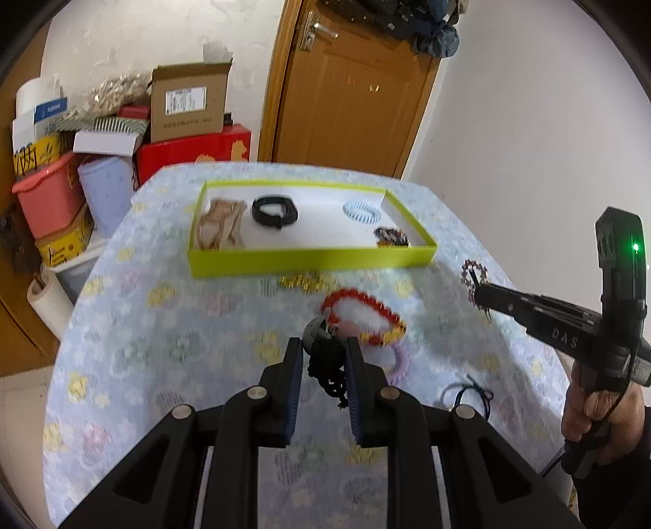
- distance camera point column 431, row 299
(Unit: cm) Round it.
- Approx. 26 cm.
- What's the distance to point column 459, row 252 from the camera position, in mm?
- Approx. 357 mm.
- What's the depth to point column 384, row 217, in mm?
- Approx. 372 mm.
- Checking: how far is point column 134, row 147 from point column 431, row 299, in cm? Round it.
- Approx. 76 cm.
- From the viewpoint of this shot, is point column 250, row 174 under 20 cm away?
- No.
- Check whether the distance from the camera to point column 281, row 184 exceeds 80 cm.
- No.
